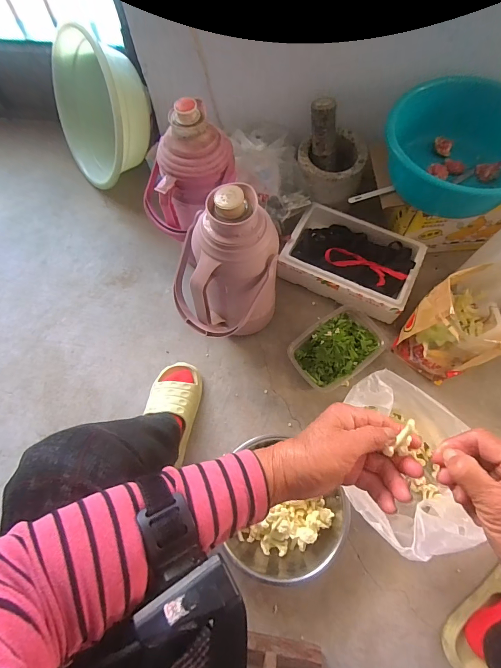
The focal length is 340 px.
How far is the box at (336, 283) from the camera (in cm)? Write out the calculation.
Endpoints: (289, 238), (413, 287)
Physical span ~ 32.9 cm
Span in the image = sqrt((413 - 289)**2 + (287 - 238)**2) = 133 px
Depth = focal length * physical span / span in the image = 340 * 32.9 / 133 = 84.1 cm
